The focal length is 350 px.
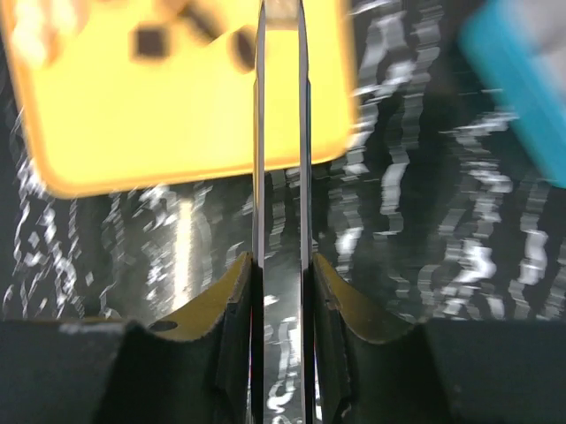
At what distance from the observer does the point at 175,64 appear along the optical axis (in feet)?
1.06

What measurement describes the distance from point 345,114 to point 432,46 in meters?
0.10

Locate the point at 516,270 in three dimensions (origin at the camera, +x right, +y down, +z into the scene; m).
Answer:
(0.223, 0.053, 0.332)

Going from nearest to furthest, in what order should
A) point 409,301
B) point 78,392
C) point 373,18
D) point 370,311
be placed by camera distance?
point 78,392
point 370,311
point 373,18
point 409,301

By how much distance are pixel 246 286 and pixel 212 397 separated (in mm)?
47

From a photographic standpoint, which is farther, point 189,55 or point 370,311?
point 189,55

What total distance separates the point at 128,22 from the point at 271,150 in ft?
0.59

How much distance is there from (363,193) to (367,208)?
15 mm

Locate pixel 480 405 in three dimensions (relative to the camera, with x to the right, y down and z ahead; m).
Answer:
(0.017, 0.016, 0.029)

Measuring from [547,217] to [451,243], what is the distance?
0.09m

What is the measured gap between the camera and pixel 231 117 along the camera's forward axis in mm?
326

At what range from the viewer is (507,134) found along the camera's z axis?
1.042 ft

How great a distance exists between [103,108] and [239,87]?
133mm

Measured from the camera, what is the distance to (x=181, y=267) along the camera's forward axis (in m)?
0.35

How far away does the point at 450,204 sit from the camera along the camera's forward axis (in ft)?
1.08

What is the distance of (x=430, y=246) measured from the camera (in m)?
0.33

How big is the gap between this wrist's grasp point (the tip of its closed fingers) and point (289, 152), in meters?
0.19

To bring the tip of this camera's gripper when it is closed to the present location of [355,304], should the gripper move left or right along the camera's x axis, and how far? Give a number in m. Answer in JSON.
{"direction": "right", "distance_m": 0.019}

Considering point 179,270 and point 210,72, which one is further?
point 179,270

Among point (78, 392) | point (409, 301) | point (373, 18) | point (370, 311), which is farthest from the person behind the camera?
point (409, 301)

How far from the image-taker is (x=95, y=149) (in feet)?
1.10

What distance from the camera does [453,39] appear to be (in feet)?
1.02

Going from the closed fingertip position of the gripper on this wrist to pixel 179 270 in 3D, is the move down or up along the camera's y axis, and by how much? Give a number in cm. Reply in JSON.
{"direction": "down", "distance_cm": 3.6}

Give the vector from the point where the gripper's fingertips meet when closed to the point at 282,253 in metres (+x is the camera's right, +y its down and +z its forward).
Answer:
(-0.002, 0.018, 0.192)

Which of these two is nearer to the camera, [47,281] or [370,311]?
[370,311]

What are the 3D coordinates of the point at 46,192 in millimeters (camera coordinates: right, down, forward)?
(-243, -24, 347)

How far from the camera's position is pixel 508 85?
0.28m
